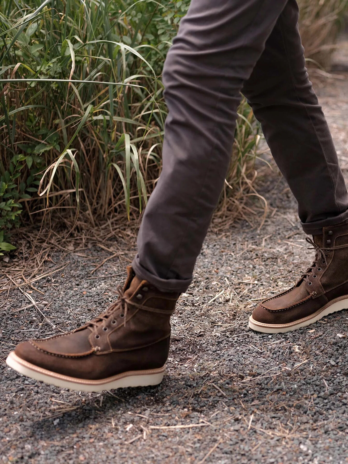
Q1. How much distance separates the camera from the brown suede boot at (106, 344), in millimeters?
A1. Around 1417 millimeters.

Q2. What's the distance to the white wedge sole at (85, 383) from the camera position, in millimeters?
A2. Roughly 1401 millimeters.

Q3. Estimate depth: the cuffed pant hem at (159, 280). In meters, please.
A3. 1.359 meters from the camera.

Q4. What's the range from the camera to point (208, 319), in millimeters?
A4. About 1777 millimeters from the camera.

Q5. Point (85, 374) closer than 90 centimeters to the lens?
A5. No

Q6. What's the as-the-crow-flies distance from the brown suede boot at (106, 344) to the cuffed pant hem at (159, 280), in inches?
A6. Best guess: 6.7 inches.

